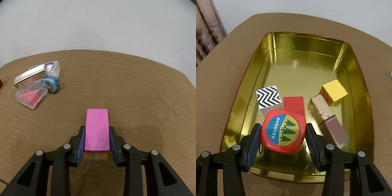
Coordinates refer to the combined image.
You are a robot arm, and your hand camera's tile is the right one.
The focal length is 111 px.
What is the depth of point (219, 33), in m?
0.54
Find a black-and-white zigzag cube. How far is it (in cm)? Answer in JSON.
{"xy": [268, 96], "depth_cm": 15.0}
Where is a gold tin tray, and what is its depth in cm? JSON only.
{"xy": [361, 90], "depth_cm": 14.2}
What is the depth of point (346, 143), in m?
0.12
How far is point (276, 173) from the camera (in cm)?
12.6
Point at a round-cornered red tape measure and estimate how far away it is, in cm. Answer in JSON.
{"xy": [283, 131], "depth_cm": 10.2}
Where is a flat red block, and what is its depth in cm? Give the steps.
Position in the image: (294, 104)
Opposite edges: (283, 107), (304, 106)
Apparent size = sqrt((304 - 283)**2 + (107 - 106)**2) = 21 px
Physical size ~ 2.9 cm
Depth = focal length * physical size / apparent size = 111 * 2.9 / 21 = 15.3 cm
